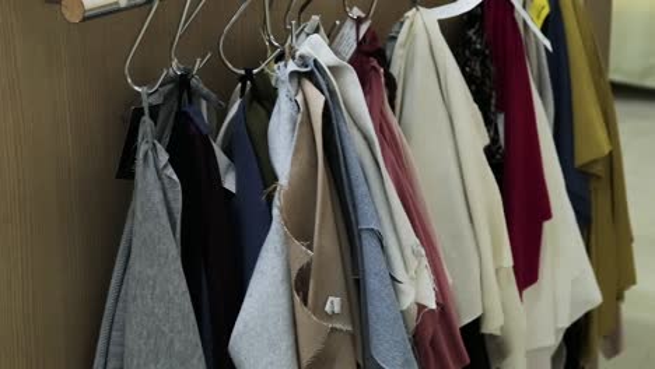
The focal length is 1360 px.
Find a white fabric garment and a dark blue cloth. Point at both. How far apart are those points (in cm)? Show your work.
White fabric garment: at (379, 187), depth: about 165.6 cm
Dark blue cloth: at (248, 194), depth: about 160.1 cm
Difference in the image plane: about 15.8 cm
Depth difference = 165.6 - 160.1 = 5.5 cm
Distance = sqrt(difference in the image plane^2 + depth difference^2) = sqrt(15.8^2 + 5.5^2) = 16.7 cm
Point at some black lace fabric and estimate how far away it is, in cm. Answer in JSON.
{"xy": [480, 80], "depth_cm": 202.3}
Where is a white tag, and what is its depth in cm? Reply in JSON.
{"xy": [349, 37], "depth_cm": 176.4}
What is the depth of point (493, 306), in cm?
190.4
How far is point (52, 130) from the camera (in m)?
1.532
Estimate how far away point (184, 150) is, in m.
1.573
